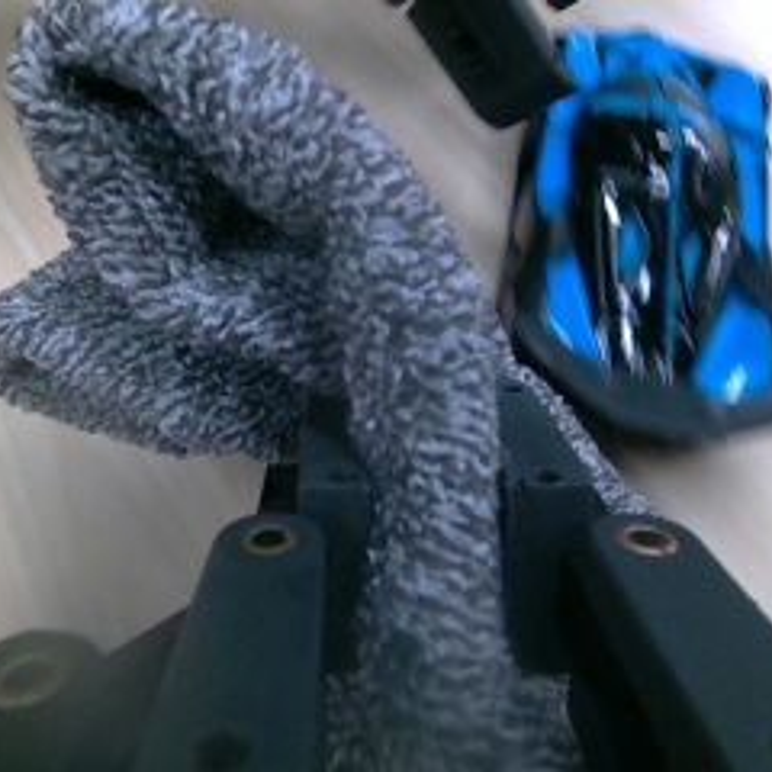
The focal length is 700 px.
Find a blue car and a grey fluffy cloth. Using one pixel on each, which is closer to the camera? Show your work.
Blue car: at (641, 291), depth ≈ 16.3 cm
Grey fluffy cloth: at (262, 281), depth ≈ 9.2 cm
Comparison: 9.2 < 16.3
Closer to the camera: grey fluffy cloth
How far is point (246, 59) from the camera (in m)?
0.078
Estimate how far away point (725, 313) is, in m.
0.161
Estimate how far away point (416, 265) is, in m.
0.079
